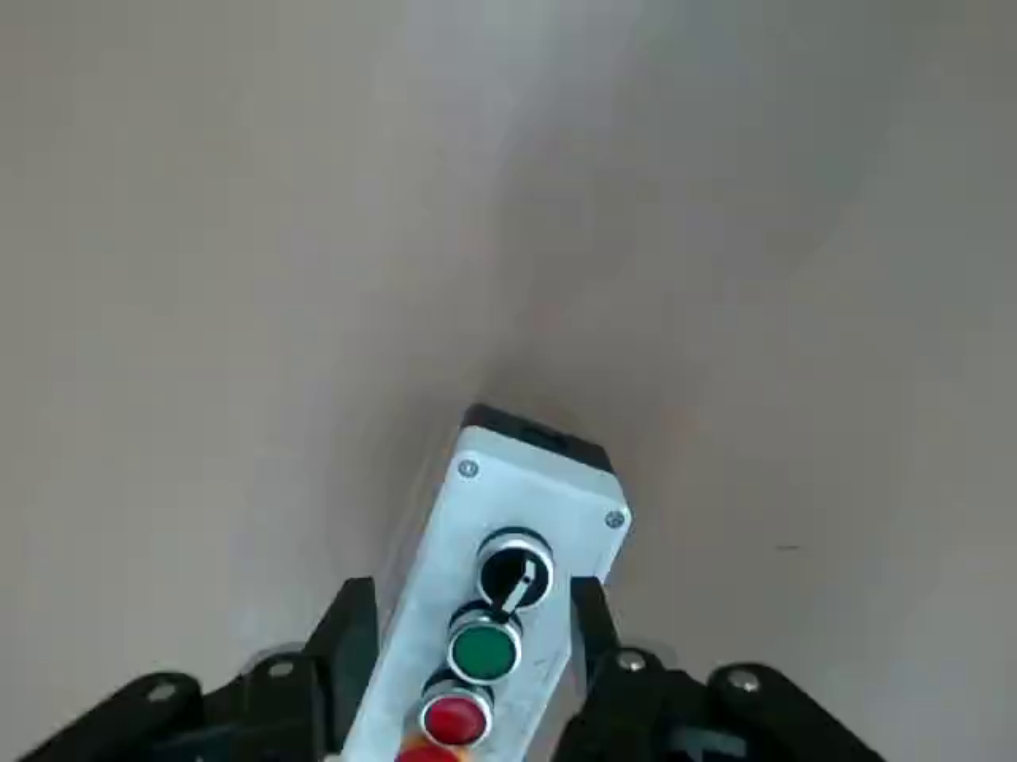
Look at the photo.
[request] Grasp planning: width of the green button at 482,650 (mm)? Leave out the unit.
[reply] 22
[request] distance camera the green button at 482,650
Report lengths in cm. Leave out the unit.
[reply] 21.1
